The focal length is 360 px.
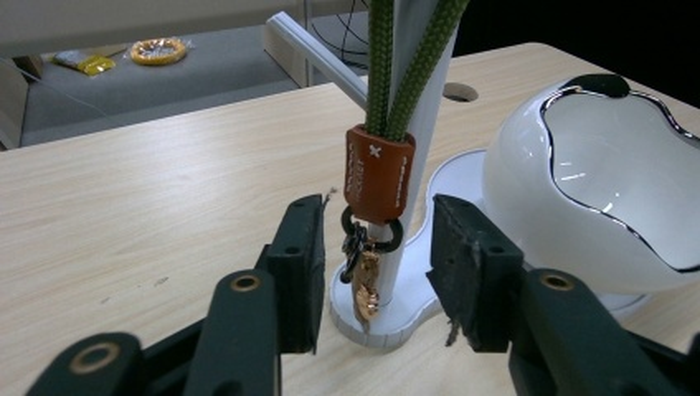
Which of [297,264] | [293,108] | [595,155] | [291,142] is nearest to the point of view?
[297,264]

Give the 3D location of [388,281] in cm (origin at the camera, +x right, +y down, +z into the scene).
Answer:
(2.1, 4.5, 19.3)

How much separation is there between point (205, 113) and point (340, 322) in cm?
27.6

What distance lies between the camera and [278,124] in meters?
0.367

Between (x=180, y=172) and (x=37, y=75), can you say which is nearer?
(x=180, y=172)

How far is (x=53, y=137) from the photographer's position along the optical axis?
125.1cm

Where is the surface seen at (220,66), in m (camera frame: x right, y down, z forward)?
(-0.615, -0.624, 1.691)

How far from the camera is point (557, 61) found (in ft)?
1.735

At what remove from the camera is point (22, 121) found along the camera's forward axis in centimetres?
130.6

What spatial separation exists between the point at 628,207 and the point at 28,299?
1.306 feet

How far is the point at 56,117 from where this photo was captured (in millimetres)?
1329

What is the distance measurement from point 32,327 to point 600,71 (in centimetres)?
67.3

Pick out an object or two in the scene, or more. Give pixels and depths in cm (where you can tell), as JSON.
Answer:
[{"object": "small copper-coloured charm", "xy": [367, 286], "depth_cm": 16.9}, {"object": "brown leather sleeve", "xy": [378, 174], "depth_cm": 12.3}, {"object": "green cord", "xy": [418, 76]}]

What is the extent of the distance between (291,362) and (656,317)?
0.241 metres

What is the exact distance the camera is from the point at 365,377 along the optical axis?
0.198 metres

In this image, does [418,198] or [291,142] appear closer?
[418,198]

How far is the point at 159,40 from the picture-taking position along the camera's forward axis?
174.5 cm

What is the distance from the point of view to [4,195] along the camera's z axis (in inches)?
10.86
